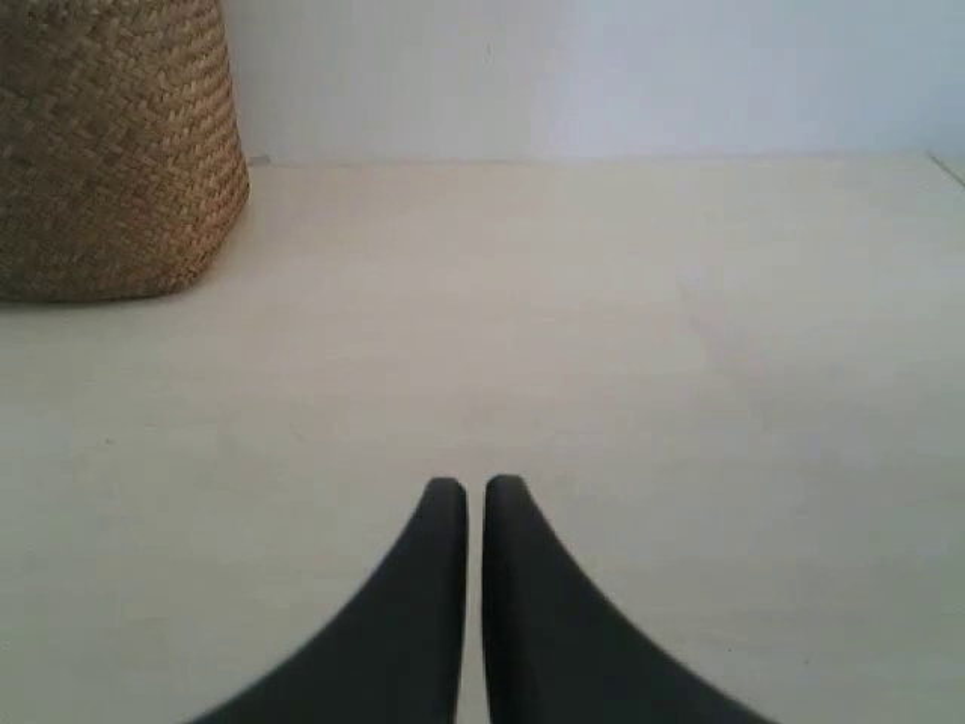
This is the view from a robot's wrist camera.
From the current fingertip position, the wicker basket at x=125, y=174 is reached by moving 20 cm to the left, 0 cm up and 35 cm forward.
